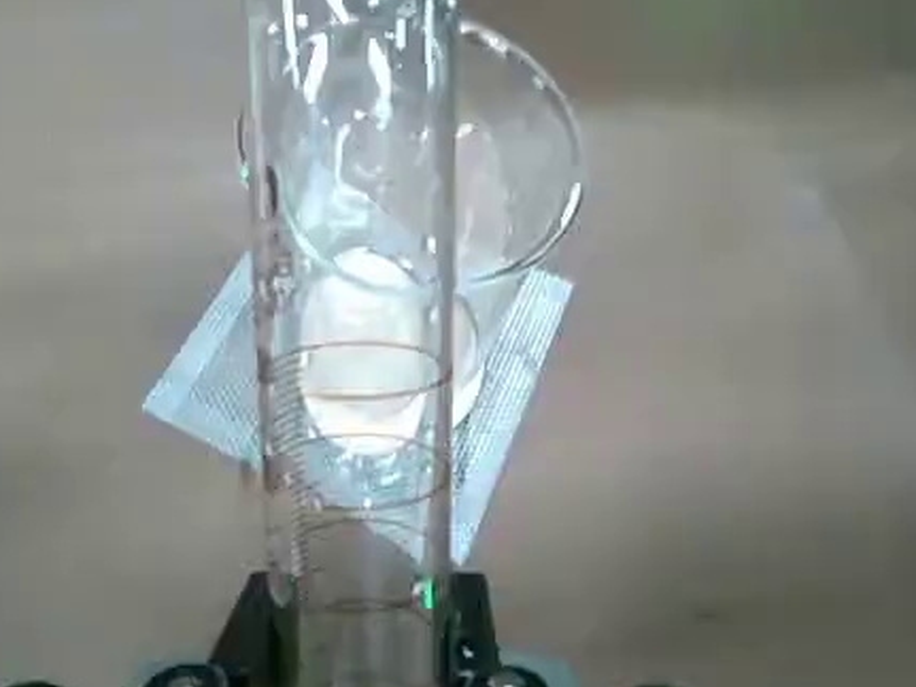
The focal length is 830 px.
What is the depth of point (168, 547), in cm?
40.8
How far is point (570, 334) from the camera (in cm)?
48.0
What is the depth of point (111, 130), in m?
0.499
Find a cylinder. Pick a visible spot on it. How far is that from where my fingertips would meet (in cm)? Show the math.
Where the fingertips would meet: pixel (370, 615), depth ≈ 15.6 cm
Cylinder: pixel (351, 1), depth ≈ 10.7 cm
Forward = object depth - fingertip depth = 10.7 - 15.6 = -4.9 cm
Right of the fingertips ≈ 0.0 cm
Down from the fingertips ≈ -9.6 cm
Total distance = √(forward² + right² + down²) = √((-4.9)² + 0.0² + (-9.6)²) = 10.8 cm
